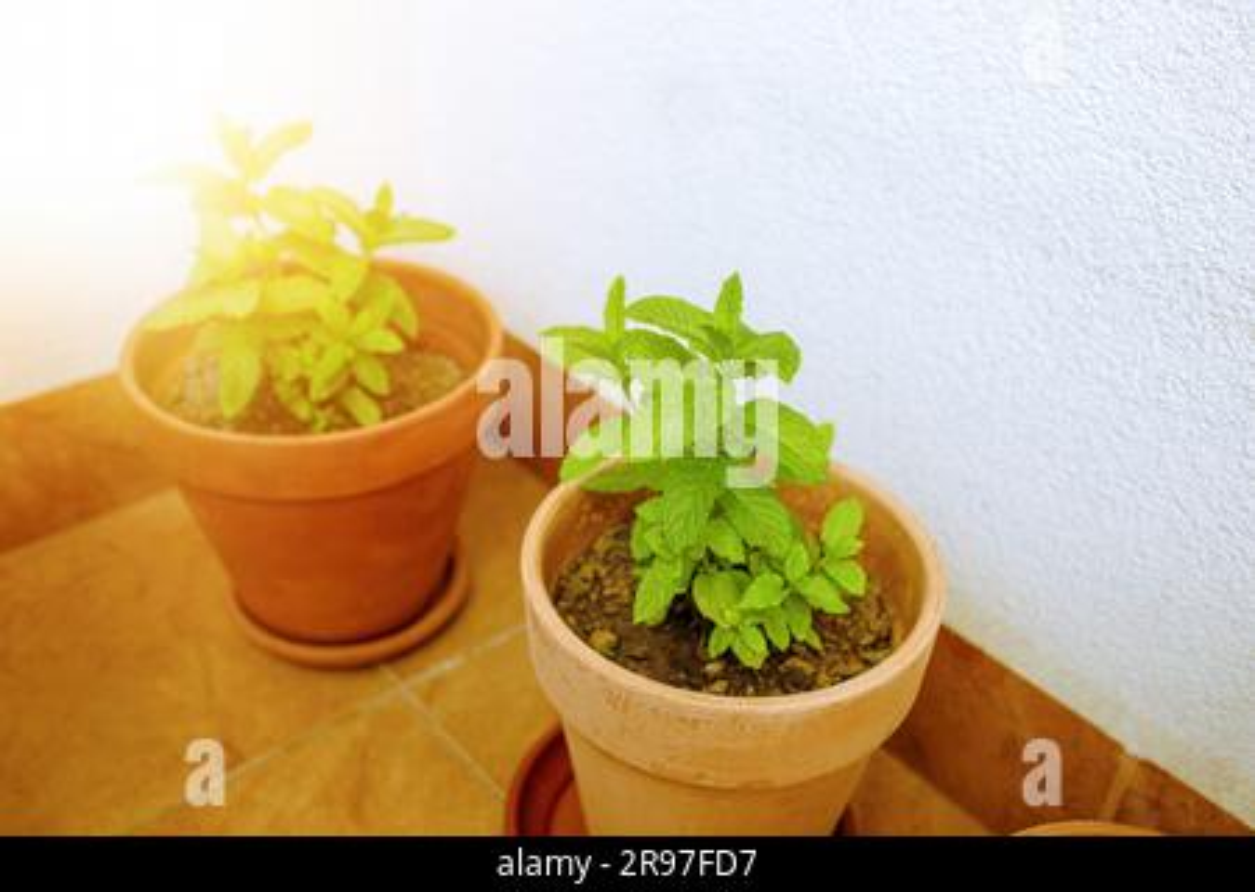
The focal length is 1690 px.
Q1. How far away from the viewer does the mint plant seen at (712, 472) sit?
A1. ~83.7 cm

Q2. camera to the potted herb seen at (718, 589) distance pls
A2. ~85.7 cm

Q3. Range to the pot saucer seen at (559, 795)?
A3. ~105.0 cm

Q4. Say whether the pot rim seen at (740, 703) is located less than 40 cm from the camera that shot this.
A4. no

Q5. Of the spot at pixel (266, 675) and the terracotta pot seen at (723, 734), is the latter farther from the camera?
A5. no

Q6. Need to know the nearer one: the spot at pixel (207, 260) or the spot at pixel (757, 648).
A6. the spot at pixel (757, 648)

